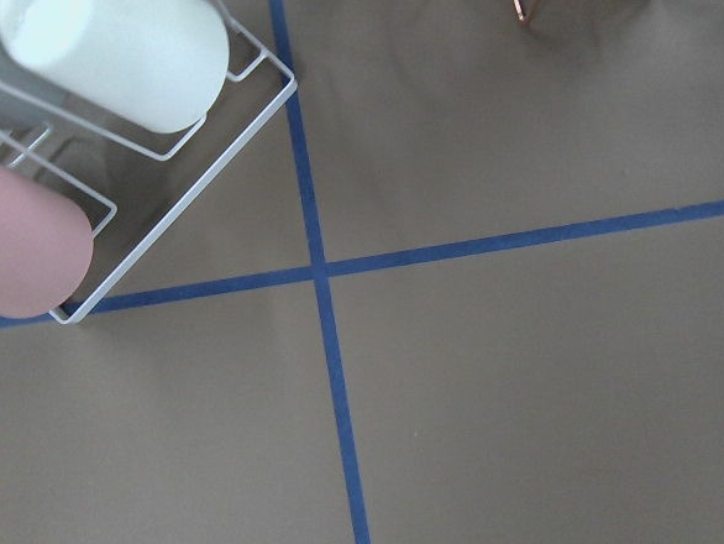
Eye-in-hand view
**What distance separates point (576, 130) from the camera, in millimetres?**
Estimated at 374 millimetres.

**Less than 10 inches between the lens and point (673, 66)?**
no

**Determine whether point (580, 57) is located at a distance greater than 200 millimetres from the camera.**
yes

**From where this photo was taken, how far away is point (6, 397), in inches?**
The camera is 15.2 inches from point (6, 397).

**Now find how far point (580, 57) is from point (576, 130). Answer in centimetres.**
Best guess: 4.8 centimetres.

